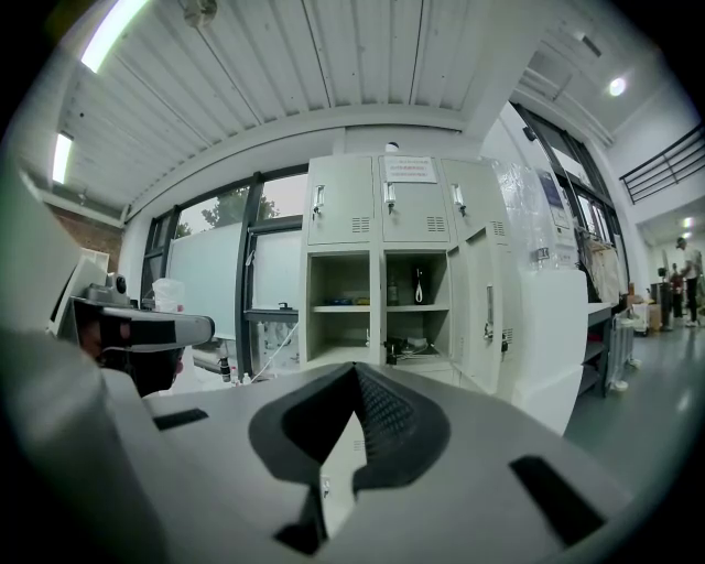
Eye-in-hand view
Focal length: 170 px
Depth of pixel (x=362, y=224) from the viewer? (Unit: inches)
The depth is 24.3 in.
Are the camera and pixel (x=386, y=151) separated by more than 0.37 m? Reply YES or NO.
YES
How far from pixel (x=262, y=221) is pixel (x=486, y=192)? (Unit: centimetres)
My estimate is 175.6 cm.
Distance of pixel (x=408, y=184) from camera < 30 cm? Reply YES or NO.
NO
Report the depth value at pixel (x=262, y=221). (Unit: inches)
Close to 57.9 in.
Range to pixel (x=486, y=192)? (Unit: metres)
It's roughly 0.578 m from the lens.
